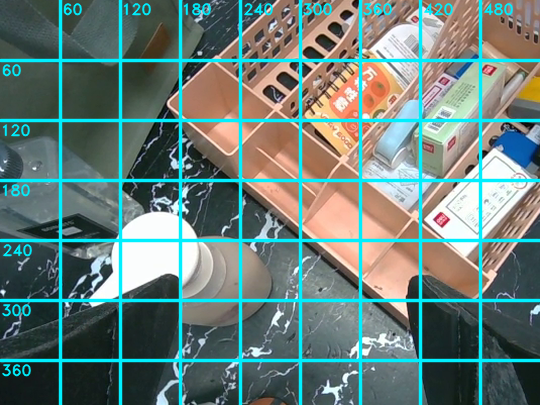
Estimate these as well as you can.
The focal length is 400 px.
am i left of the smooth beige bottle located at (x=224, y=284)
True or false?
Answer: false
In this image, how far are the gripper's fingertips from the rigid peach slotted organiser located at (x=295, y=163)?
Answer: 0.290 m
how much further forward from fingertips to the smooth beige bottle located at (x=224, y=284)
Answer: 0.068 m
